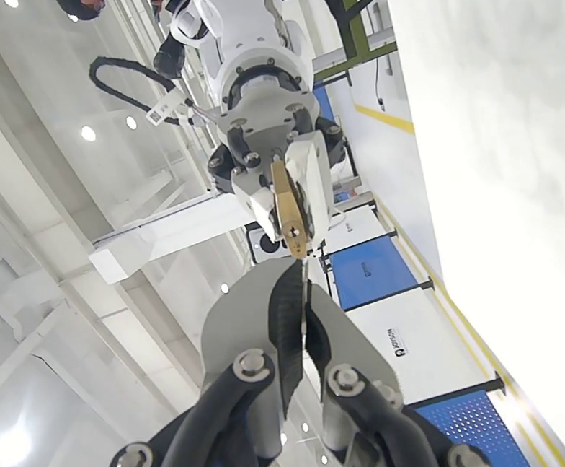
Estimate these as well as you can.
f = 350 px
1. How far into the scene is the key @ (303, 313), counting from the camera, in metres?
0.116 metres
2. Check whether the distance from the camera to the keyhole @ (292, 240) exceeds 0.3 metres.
no
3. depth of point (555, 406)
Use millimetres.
366 millimetres
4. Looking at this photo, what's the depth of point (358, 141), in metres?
5.340 metres
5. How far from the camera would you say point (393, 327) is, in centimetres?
309.7 centimetres
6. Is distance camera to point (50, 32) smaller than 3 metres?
no
